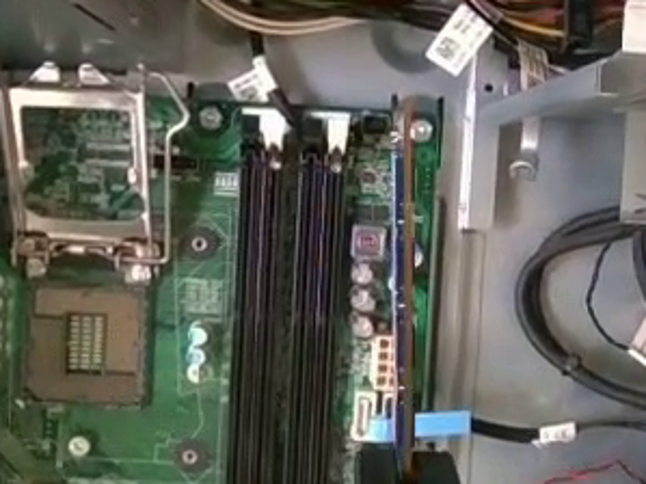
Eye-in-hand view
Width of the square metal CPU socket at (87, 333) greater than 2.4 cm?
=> Yes.
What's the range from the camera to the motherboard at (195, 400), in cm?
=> Around 30.0 cm.
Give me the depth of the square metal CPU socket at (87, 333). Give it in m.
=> Around 0.296 m.
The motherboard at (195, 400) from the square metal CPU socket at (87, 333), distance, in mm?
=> Around 44 mm.
